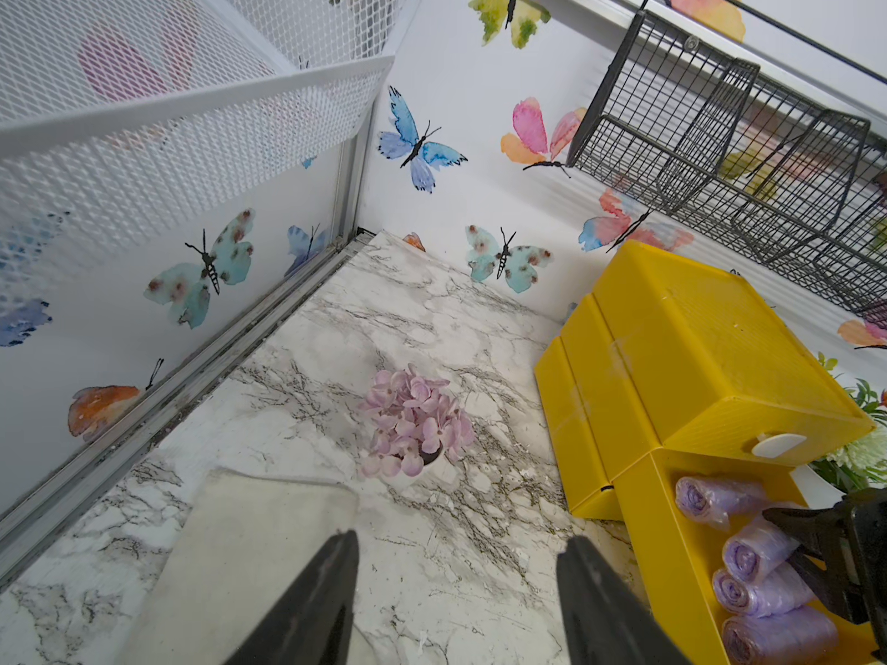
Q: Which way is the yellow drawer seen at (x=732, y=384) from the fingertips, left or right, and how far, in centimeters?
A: right by 21 cm
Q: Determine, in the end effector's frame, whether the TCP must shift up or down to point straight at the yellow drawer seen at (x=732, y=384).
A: down
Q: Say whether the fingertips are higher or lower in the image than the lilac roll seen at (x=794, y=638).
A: higher
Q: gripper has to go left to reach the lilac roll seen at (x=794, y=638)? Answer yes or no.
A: no
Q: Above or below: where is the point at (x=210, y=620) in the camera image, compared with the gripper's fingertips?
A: below
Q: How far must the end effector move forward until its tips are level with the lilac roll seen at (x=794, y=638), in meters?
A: 0.10 m
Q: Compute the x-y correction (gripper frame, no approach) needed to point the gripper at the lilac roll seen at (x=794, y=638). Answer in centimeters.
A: right by 27 cm, down by 25 cm
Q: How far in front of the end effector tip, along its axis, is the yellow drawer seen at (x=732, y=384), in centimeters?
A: 17 cm
